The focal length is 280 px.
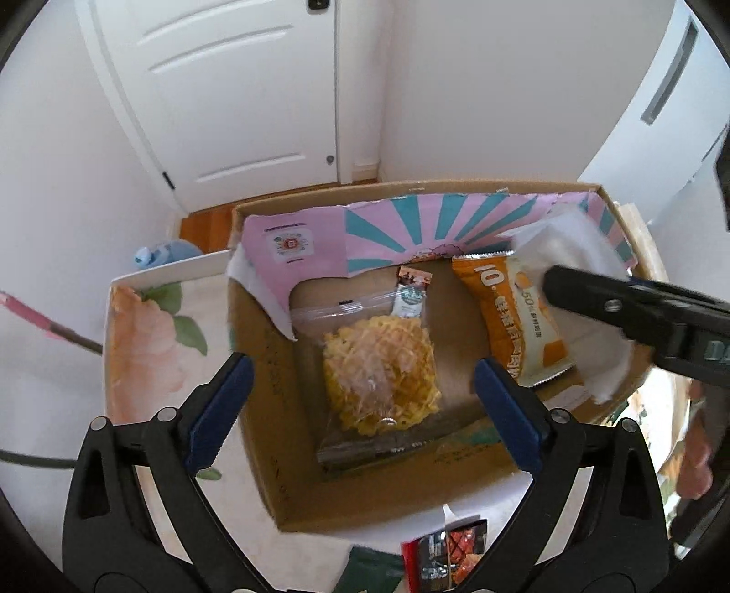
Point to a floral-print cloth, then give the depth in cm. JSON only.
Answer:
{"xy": [146, 337], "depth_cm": 21.0}

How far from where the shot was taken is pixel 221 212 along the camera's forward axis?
116.6 cm

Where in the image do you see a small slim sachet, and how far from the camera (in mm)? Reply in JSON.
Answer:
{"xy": [410, 294], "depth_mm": 233}

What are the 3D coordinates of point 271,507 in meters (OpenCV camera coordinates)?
(-0.041, 0.099, 0.089)

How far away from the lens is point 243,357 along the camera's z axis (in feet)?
0.328

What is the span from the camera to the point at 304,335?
0.212m

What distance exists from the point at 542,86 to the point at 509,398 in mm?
423

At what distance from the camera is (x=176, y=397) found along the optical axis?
19.3 centimetres

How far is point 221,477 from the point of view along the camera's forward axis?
6.59 inches

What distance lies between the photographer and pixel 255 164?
104.0cm

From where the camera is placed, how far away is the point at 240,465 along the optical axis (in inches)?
6.90

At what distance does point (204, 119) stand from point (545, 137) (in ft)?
3.326

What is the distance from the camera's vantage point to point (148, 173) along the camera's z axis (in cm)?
82.5

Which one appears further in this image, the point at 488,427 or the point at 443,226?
the point at 443,226

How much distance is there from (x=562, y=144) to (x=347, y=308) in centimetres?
35.3

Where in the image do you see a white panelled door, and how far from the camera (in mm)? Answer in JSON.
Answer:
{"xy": [227, 91], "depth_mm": 700}

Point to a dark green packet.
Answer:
(374,569)

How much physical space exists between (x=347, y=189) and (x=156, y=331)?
22.5 cm

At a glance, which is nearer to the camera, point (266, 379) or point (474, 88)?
point (266, 379)

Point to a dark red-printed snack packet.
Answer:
[450,556]

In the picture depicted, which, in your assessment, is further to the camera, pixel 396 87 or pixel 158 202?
pixel 158 202

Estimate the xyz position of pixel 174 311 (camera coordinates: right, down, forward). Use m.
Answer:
(-0.182, 0.030, 0.224)
